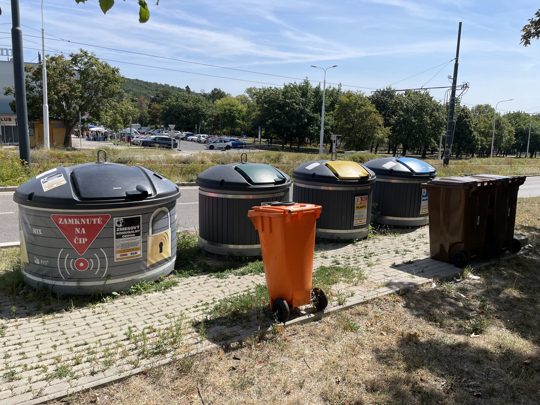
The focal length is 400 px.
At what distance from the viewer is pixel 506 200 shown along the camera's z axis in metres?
6.57

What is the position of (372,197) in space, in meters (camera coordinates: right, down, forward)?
(2.28, -0.11, 8.87)

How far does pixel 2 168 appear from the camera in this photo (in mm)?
12812

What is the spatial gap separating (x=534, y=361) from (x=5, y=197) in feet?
42.0

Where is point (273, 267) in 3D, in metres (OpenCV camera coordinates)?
(0.04, 0.65, 4.02)

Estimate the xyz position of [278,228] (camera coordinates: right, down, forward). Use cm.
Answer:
(8, 25, 390)

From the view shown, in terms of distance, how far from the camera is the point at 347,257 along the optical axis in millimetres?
6469

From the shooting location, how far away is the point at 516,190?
671 cm

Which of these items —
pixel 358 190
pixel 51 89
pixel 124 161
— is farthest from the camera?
pixel 51 89

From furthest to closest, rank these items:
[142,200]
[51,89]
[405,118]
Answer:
1. [405,118]
2. [51,89]
3. [142,200]

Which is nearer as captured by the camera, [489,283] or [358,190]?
[489,283]

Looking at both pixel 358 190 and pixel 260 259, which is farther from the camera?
pixel 358 190

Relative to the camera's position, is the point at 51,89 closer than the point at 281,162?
No

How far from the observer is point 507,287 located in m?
5.36

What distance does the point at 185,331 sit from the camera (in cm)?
378

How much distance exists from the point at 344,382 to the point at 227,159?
1864 centimetres

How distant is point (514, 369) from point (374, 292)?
1764mm

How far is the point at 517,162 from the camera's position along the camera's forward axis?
129 ft

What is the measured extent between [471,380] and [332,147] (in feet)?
143

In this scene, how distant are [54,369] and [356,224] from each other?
18.0 feet

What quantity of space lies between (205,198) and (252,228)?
861 millimetres

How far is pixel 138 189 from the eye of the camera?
180 inches

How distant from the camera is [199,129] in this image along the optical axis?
7519 centimetres
